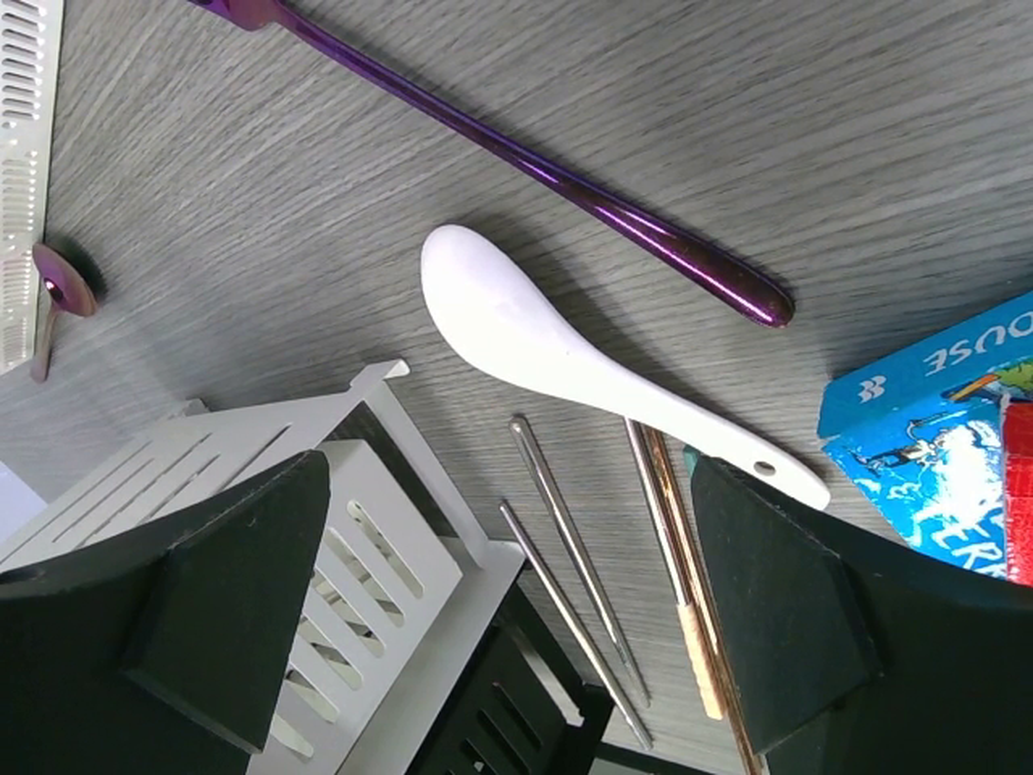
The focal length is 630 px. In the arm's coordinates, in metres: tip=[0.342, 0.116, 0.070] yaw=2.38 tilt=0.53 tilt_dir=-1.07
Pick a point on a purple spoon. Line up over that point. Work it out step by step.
Purple spoon: at (712, 267)
Going straight down, the gripper lands at: (580, 368)
Offset right in the picture ≈ 0.027 m
Offset up in the picture ≈ 0.035 m
Picture right, in the arm's axes = (cos(yaw), sin(yaw)) = (cos(2.38), sin(2.38)) = (-0.724, 0.690)
Picture up, in the arm's axes = (-sin(yaw), cos(yaw)) = (-0.690, -0.724)
Move = offset right × picture right + offset up × picture up = 0.027 × (-0.724, 0.690) + 0.035 × (-0.690, -0.724) = (-0.044, -0.007) m
Target = tip + move = (0.342, 0.116) + (-0.044, -0.007) = (0.298, 0.109) m
Distance to move = √((-0.044)² + (-0.007)²) = 0.045 m
Lined up to begin with (within 0.02 m)? 0.045 ≥ 0.02, so no
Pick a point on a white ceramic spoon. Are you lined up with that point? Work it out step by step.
White ceramic spoon: at (489, 310)
Going straight down, the gripper lands at: (580, 368)
Offset right in the picture ≈ -0.027 m
Offset up in the picture ≈ 0.013 m
Picture right, in the arm's axes = (cos(yaw), sin(yaw)) = (cos(2.38), sin(2.38)) = (-0.724, 0.690)
Picture up, in the arm's axes = (-sin(yaw), cos(yaw)) = (-0.690, -0.724)
Move = offset right × picture right + offset up × picture up = -0.027 × (-0.724, 0.690) + 0.013 × (-0.690, -0.724) = (0.011, -0.028) m
Target = tip + move = (0.342, 0.116) + (0.011, -0.028) = (0.353, 0.088) m
Distance to move = √(0.011² + (-0.028)²) = 0.030 m
Lined up (within 0.02 m)? 0.030 ≥ 0.02, so no
